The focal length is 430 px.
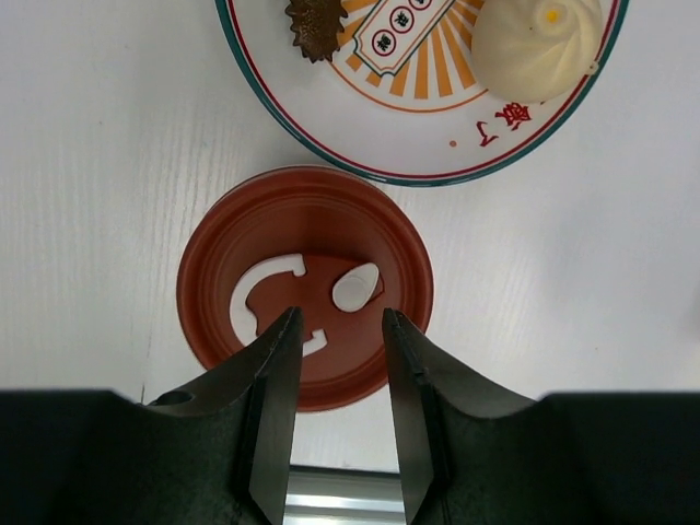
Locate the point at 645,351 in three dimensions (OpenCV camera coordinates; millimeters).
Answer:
(205, 59, 294)

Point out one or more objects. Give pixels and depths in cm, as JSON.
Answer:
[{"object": "lid", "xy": [317, 235], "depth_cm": 18.4}]

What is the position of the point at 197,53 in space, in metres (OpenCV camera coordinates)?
(-0.077, -0.106, 0.210)

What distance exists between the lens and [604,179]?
25.5 cm

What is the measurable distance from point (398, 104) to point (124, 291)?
7.21 inches

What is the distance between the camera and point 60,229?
22.6 cm

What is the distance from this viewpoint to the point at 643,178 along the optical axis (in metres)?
0.26

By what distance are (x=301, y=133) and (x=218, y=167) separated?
2.06 inches

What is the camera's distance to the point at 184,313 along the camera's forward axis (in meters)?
0.19

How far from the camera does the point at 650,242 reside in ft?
0.89

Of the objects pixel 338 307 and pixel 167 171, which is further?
pixel 167 171

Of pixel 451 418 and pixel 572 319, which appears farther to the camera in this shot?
pixel 572 319

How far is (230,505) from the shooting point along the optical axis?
69 mm

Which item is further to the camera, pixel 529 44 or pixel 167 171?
pixel 167 171

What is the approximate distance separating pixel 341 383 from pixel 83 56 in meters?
0.20

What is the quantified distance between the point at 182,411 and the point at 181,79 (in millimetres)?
198

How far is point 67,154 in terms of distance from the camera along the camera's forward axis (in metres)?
0.22

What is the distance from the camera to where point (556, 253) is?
26.5cm
